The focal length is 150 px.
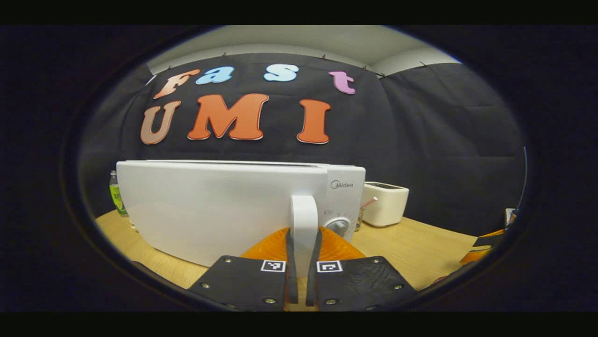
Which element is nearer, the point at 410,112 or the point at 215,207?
the point at 215,207

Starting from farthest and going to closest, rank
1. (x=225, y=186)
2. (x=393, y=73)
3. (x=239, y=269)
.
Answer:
(x=393, y=73), (x=225, y=186), (x=239, y=269)

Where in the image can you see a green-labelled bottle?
(114, 192)

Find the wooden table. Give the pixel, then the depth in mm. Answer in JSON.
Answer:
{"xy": [411, 238], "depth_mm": 282}

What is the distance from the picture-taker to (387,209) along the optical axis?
0.364 m

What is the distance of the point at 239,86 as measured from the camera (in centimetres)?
59.6

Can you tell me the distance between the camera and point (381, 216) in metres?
0.375

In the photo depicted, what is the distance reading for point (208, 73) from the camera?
1.819 ft

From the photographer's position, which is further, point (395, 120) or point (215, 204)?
point (395, 120)

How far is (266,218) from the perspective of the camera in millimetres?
157

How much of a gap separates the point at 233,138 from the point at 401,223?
30.19 inches

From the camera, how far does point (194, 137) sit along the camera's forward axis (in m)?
0.576

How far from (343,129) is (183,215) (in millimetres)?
729

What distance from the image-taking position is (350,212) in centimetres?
19.6

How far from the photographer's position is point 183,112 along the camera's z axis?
0.549 metres

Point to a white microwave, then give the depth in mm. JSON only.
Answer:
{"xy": [210, 206], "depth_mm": 145}

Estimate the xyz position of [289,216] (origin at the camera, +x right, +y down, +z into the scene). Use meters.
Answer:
(-0.011, 0.058, 0.159)

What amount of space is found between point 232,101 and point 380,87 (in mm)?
910

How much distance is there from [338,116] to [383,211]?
21.60 inches

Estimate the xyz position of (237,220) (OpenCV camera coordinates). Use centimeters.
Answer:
(-7.0, 6.4, 15.3)
